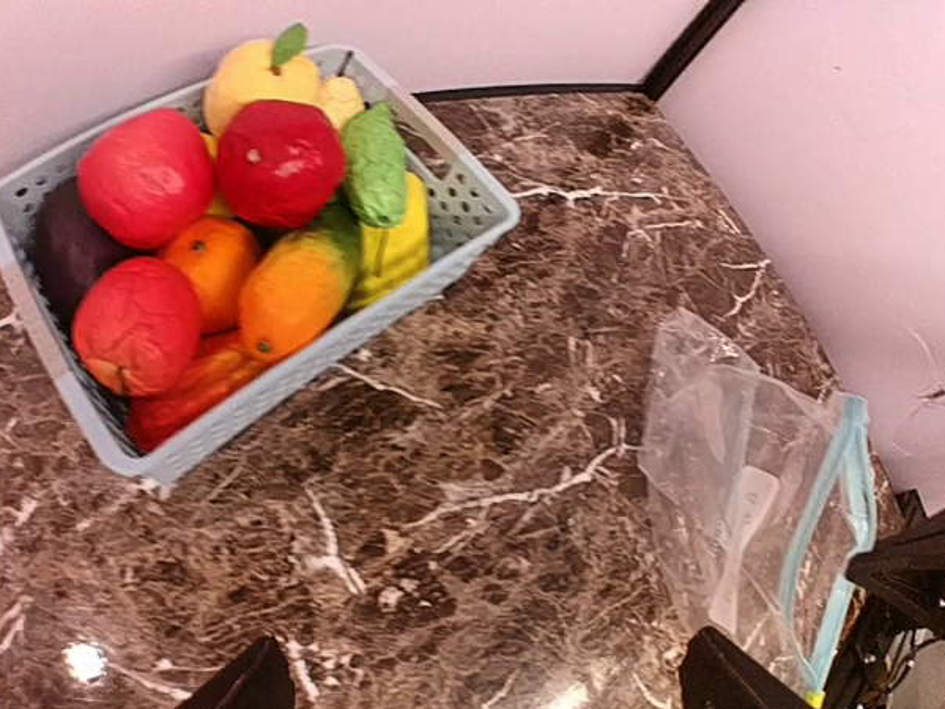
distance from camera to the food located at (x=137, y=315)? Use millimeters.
211 mm.
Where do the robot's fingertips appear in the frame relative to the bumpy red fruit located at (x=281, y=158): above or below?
Below.
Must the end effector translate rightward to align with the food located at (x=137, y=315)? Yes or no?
No.
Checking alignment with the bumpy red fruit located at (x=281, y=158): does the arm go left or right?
Left.
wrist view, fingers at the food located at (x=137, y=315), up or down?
Up.
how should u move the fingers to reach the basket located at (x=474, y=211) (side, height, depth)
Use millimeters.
Left: 5 mm, up: 46 mm, forward: 324 mm.
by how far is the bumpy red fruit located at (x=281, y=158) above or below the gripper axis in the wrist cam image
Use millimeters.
Up: 90 mm.
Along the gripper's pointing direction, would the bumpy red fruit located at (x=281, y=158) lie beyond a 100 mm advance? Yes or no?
Yes.
